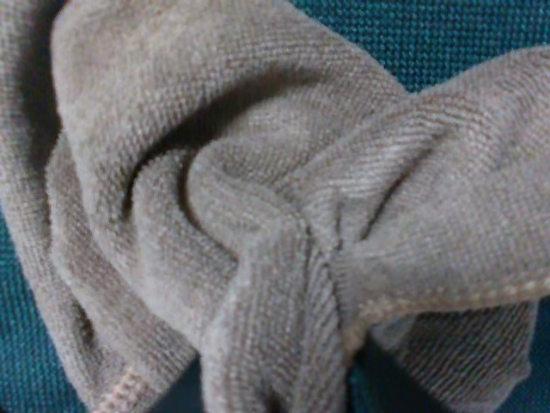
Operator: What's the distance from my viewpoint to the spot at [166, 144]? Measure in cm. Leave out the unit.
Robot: 10.8
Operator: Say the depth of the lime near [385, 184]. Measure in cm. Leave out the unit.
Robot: Lime not visible
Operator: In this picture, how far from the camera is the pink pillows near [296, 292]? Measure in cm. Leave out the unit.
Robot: Can't see any pink pillows
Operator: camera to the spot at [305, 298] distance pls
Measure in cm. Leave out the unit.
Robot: 8.9
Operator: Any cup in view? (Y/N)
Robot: N
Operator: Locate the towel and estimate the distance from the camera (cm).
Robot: [259, 172], 10.5 cm
